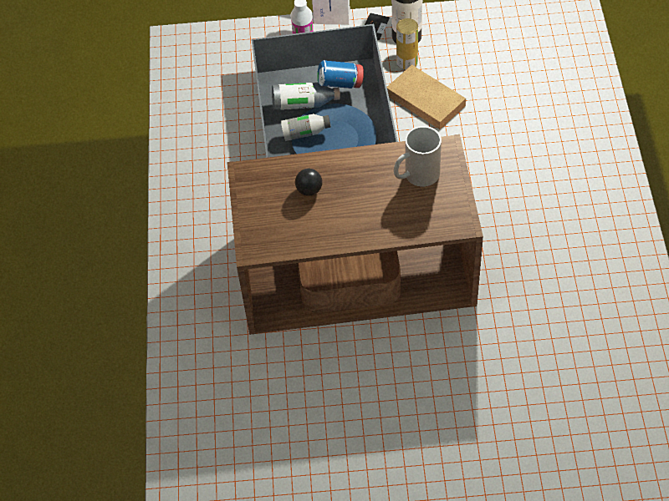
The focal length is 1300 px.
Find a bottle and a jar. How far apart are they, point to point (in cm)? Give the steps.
Bottle: at (304, 126), depth ≈ 304.8 cm
Jar: at (339, 74), depth ≈ 307.5 cm
Gap across the image ≈ 15.0 cm
Depth gap = 307.5 − 304.8 = 2.7 cm
Straight-line distance = √(gap across the image² + depth gap²) = √(15.0² + 2.7²) = 15.2 cm
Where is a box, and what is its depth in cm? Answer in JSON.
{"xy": [426, 97], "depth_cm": 313.3}
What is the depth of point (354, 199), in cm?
267.3
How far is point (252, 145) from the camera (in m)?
3.108
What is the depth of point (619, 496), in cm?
255.9
